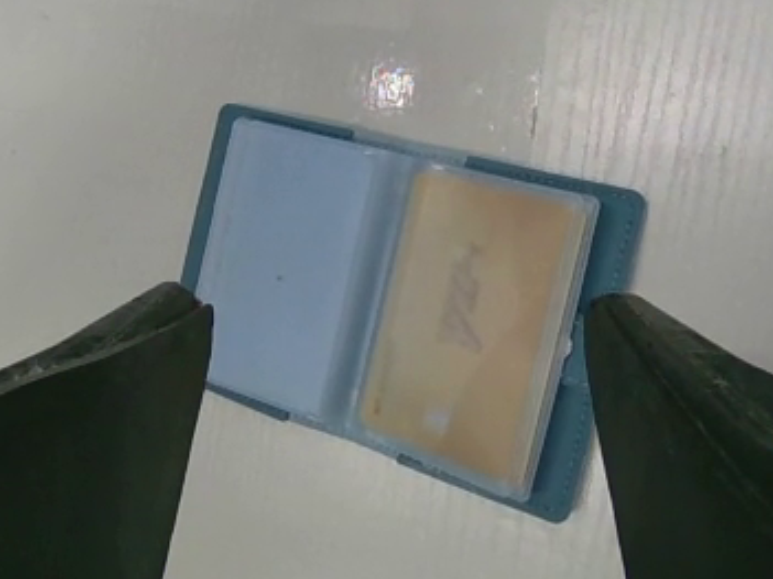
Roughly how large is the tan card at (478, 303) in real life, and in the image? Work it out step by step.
True span ≈ 9.0 cm
Edge pixels: (441, 459), (507, 185)
Span in the image = √((507 - 441)² + (459 - 185)²) = 282 px
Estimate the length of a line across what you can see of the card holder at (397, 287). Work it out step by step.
True span ≈ 10.1 cm
Edge pixels: (364, 442), (437, 147)
Span in the image = √((437 - 364)² + (442 - 147)²) = 304 px
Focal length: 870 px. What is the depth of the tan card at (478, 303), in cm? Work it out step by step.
Distance = focal length × true span / span in the image = 870 × 9.0 / 282 = 27.8 cm
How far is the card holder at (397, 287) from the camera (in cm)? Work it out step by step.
Distance = focal length × true span / span in the image = 870 × 10.1 / 304 = 28.9 cm
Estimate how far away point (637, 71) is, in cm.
26.3
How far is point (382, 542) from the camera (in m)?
0.286
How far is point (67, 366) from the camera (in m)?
0.101
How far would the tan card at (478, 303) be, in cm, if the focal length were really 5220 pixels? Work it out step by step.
Distance = focal length × true span / span in the image = 5220 × 9.0 / 282 = 166.6 cm
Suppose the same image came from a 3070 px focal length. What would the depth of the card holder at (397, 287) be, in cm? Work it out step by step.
Distance = focal length × true span / span in the image = 3070 × 10.1 / 304 = 102.0 cm
